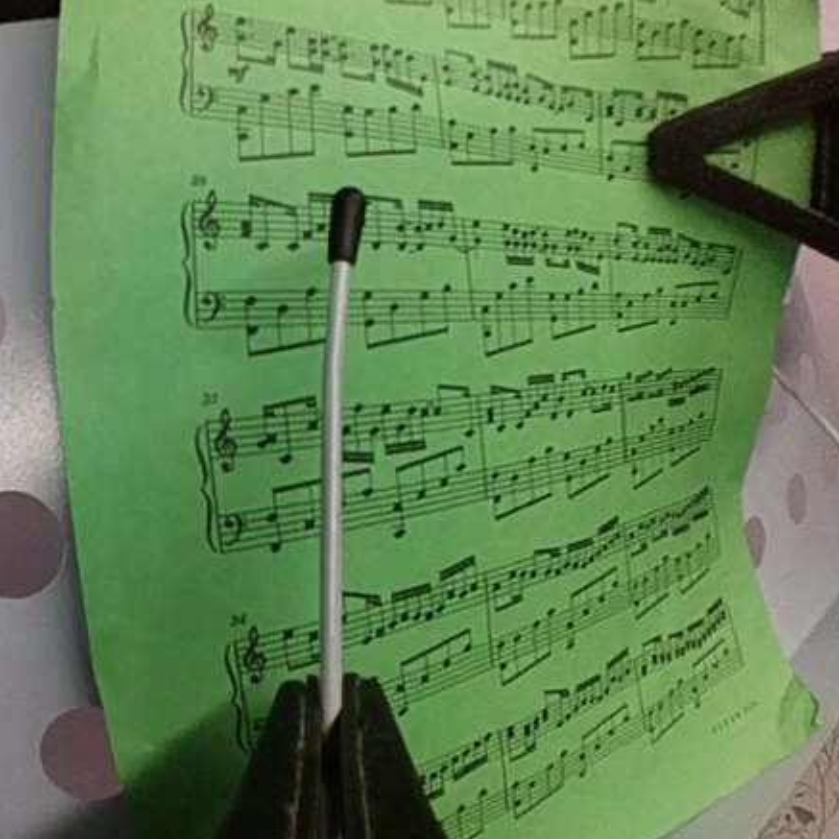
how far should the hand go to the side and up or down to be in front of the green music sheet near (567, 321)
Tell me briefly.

6.1 centimetres right and 3.0 centimetres up, roughly.

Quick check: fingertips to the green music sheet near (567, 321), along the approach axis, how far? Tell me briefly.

The green music sheet near (567, 321): 9.0 centimetres.

